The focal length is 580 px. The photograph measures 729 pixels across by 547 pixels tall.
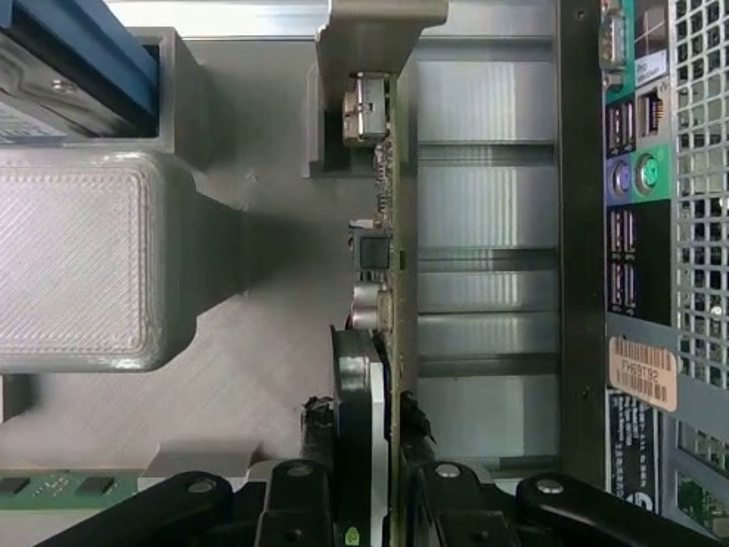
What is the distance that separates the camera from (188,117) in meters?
0.181

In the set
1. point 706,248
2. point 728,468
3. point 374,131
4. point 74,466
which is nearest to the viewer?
point 374,131

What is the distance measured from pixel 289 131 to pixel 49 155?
0.480 feet

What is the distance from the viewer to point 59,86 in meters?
0.120

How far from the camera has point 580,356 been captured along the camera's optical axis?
210 millimetres

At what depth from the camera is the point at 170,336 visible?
0.074m

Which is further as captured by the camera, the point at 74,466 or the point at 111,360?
the point at 74,466

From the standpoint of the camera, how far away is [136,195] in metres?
0.070

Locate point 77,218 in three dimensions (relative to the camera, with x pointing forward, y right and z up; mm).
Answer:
(69, -35, 7)

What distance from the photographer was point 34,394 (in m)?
0.206

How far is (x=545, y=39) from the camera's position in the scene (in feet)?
0.716

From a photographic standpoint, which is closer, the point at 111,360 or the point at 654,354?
the point at 111,360

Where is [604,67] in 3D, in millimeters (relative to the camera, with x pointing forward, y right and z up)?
(196, 81, 70)

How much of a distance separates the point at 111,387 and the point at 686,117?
0.206 metres

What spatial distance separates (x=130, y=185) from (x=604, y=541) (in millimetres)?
87

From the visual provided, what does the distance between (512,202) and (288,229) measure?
0.085 metres

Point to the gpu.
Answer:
(384,186)

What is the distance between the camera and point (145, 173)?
70 mm
